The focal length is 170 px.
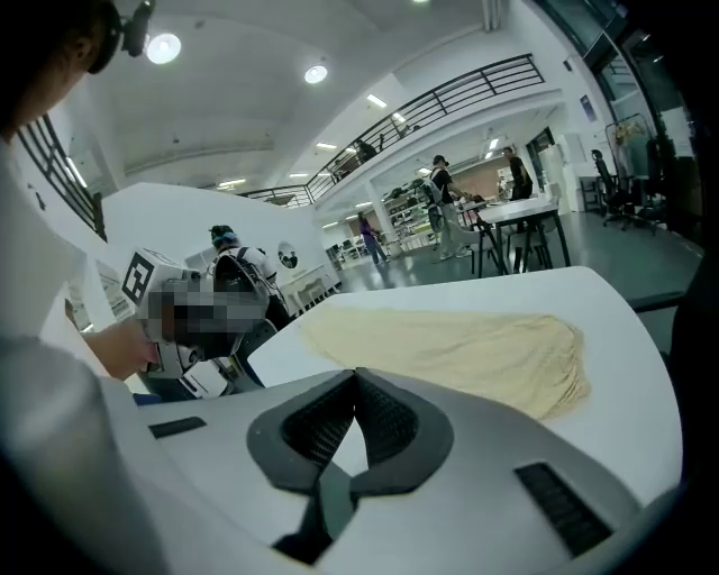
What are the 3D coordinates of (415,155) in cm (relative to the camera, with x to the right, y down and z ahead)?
(151.2, -334.6, 365.0)

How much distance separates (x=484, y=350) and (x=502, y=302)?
17.4cm

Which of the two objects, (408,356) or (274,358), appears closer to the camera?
(408,356)

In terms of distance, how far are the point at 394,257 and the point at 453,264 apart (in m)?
2.467

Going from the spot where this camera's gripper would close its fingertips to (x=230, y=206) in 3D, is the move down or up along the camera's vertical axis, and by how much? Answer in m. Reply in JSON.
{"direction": "up", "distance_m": 1.558}

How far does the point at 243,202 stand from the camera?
2.854 m

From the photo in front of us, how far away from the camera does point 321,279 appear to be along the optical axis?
3.816 metres

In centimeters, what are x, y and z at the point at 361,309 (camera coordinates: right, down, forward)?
(1.8, 10.2, 68.8)

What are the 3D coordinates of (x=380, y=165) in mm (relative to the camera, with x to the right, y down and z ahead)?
(658, -3321, 4151)

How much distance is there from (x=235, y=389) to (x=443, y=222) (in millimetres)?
3799

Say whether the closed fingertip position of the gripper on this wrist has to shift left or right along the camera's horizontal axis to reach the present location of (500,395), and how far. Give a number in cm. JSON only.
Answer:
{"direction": "right", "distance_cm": 21.8}

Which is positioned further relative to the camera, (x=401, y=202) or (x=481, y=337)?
(x=401, y=202)

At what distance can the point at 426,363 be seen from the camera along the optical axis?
306mm

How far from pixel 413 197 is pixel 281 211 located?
3491mm

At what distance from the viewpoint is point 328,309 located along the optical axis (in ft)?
2.788

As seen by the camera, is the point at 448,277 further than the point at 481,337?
Yes

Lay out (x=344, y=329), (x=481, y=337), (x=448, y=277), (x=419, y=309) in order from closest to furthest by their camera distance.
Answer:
1. (x=481, y=337)
2. (x=419, y=309)
3. (x=344, y=329)
4. (x=448, y=277)

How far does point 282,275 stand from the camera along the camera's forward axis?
332.0cm

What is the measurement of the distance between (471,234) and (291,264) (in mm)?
3296

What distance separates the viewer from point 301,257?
12.435 ft

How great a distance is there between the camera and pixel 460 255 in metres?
2.752

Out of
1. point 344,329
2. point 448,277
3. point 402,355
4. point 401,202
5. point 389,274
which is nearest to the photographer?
point 402,355

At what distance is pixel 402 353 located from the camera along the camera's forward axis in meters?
0.364

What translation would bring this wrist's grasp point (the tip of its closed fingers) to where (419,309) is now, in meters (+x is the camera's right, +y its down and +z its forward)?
(0.202, 0.024, 0.399)

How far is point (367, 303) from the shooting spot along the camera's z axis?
718 mm

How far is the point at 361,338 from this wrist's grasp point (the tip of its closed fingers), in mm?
399

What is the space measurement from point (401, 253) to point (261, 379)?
5130 mm
